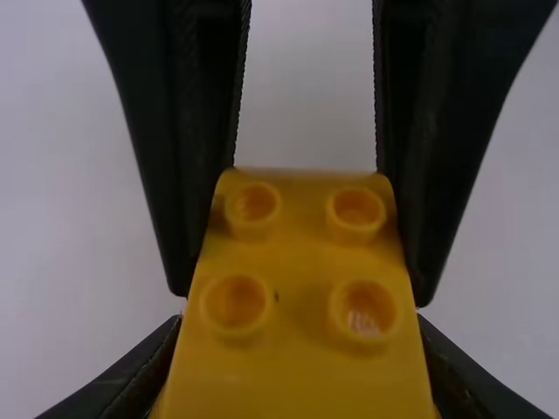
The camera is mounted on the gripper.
For the jaws to point directly at the yellow block, the camera frame direction is up.
